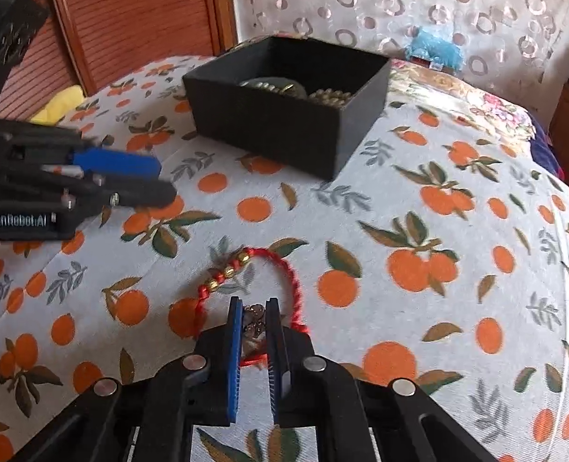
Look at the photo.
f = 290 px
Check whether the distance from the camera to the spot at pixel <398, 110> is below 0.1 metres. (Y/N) N
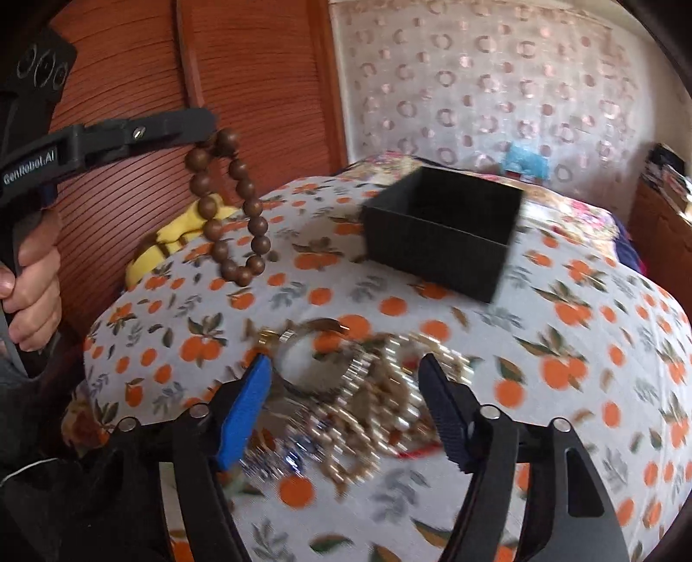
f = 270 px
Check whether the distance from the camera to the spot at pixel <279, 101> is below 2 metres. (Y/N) Y
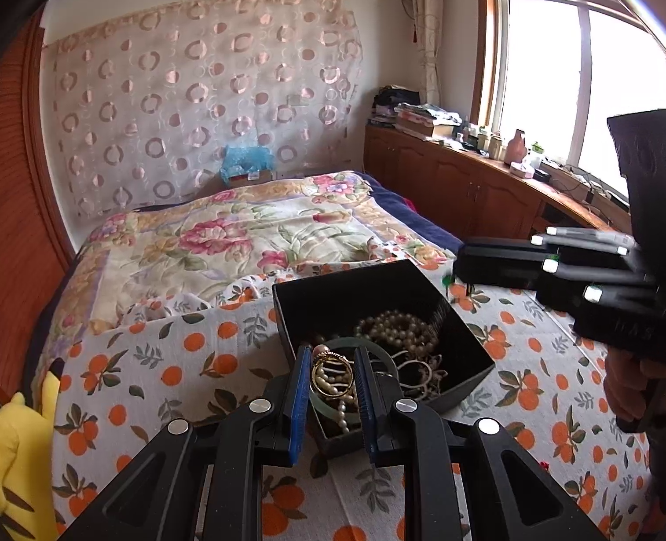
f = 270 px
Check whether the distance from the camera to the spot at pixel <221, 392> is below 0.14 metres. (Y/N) N
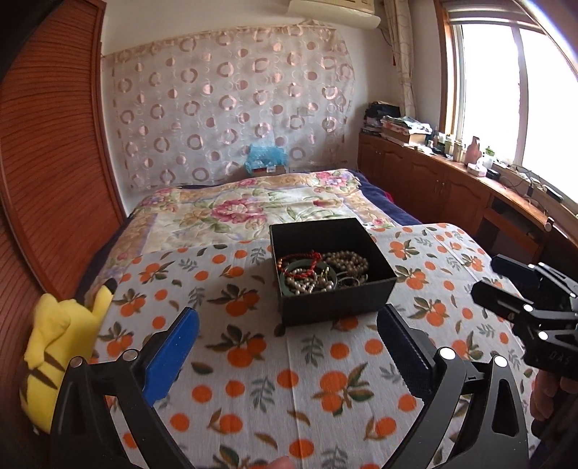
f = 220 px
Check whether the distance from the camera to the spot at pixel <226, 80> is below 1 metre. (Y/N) N
